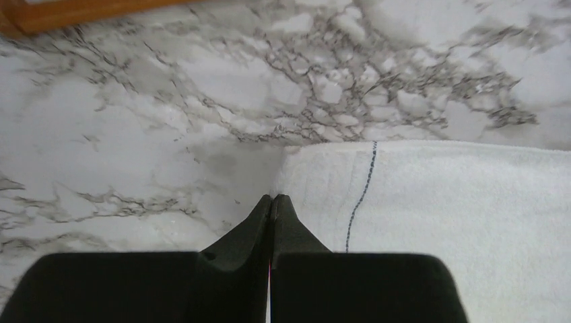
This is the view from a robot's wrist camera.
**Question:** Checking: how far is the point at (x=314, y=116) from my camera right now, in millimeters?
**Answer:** 286

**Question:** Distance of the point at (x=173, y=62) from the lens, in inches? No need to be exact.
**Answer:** 10

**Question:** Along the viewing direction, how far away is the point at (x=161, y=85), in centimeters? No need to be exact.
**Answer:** 26

